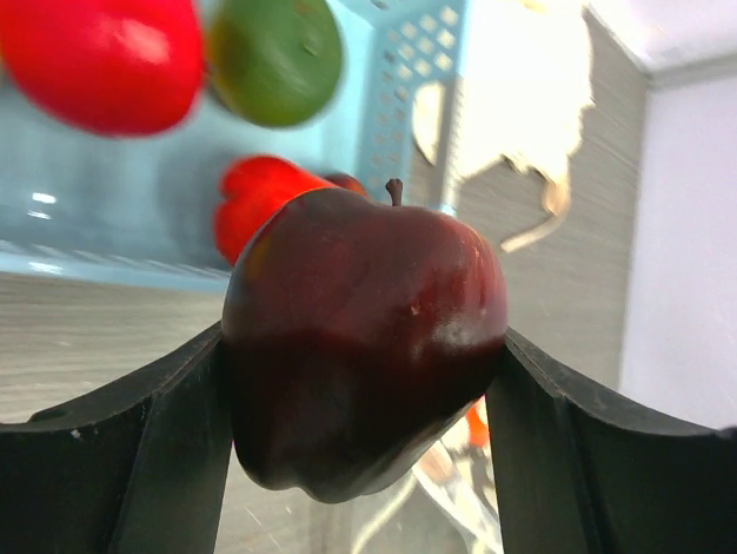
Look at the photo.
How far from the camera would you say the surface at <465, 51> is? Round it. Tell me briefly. 28 centimetres.
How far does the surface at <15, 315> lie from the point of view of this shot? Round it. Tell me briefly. 20 centimetres.
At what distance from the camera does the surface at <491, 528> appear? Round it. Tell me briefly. The surface at <491, 528> sits about 48 centimetres away.
